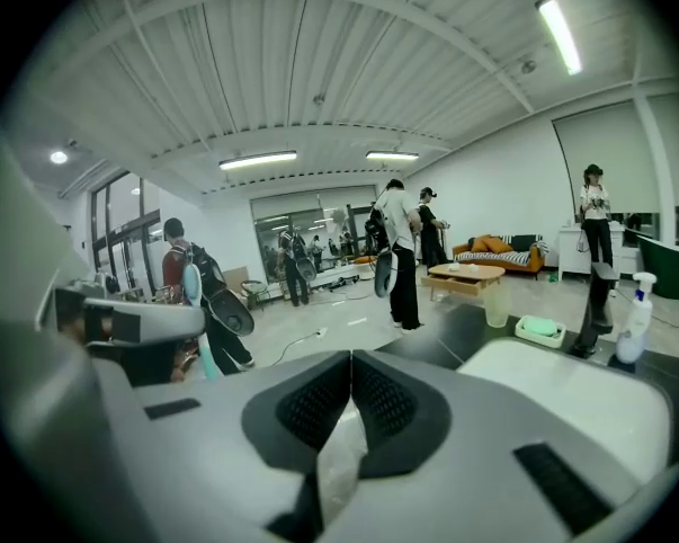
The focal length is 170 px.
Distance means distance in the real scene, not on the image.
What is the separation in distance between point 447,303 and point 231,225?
4526 millimetres

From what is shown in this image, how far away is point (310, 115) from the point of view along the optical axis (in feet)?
5.895

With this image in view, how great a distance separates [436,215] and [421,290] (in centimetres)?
247.3

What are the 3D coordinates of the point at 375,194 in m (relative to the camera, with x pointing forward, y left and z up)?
(4.584, -1.028, 2.243)

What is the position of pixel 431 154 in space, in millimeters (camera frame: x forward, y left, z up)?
(3301, -2224, 2861)

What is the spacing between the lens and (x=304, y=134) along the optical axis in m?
2.033

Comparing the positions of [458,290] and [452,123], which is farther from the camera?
[452,123]

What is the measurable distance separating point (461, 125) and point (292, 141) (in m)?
3.026

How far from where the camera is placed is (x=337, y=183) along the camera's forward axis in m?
4.183

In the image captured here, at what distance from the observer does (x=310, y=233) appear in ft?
14.086

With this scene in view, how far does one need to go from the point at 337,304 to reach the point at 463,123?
4047 millimetres

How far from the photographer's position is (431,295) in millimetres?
2160

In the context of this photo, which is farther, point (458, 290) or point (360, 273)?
point (360, 273)

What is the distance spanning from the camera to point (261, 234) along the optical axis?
153.90 inches

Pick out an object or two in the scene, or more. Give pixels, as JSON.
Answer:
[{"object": "pale strip", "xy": [339, 459]}]

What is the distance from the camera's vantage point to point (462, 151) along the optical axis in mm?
2681

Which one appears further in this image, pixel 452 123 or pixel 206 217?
pixel 206 217

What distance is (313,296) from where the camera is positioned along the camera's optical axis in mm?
3569
